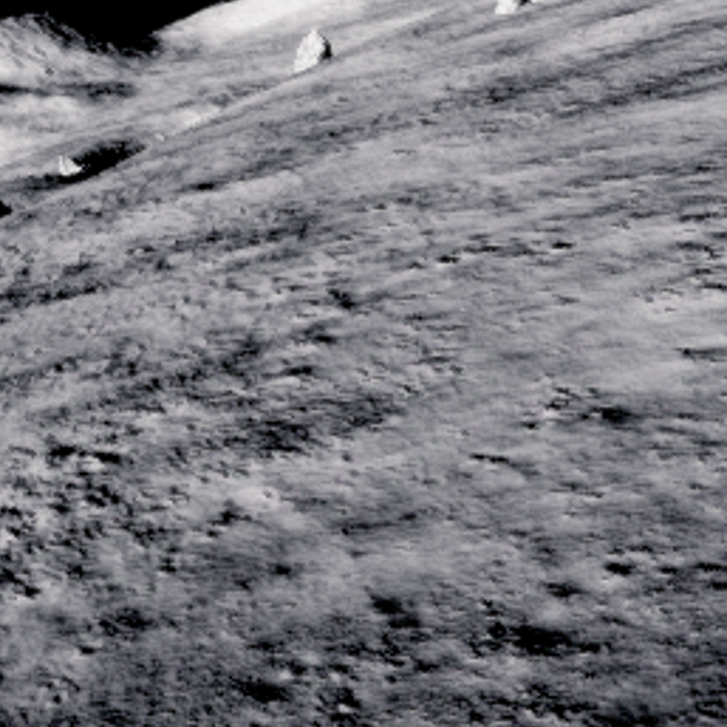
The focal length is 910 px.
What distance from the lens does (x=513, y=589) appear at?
38.5ft

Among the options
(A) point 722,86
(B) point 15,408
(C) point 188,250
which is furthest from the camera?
(C) point 188,250

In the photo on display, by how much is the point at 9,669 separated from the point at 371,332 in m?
12.6

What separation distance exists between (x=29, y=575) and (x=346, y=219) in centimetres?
2406

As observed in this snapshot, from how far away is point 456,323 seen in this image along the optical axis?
907 inches

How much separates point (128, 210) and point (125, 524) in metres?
49.2

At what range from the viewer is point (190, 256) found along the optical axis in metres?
43.7

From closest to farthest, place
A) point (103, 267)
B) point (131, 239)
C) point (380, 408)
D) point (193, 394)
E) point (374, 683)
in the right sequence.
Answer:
point (374, 683), point (380, 408), point (193, 394), point (103, 267), point (131, 239)

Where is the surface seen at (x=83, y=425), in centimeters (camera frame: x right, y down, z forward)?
(-711, 189, 2611)

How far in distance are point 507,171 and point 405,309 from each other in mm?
14268

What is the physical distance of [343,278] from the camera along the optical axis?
31.0 m

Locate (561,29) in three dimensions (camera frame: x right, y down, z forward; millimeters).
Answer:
(16563, -26213, 78736)

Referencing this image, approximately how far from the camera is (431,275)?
27.7 metres

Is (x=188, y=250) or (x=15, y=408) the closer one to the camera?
(x=15, y=408)

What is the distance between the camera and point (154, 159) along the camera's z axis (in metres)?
90.7

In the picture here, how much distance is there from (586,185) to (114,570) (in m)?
20.8

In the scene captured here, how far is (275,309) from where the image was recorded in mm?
30315

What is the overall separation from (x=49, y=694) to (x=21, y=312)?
32974mm

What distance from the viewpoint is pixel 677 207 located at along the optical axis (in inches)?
1001

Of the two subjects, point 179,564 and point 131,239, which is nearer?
point 179,564

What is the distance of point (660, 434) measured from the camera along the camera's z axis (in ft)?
46.5

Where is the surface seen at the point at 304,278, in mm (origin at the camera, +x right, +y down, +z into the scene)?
(-1724, -2577, 32807)

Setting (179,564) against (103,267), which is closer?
(179,564)
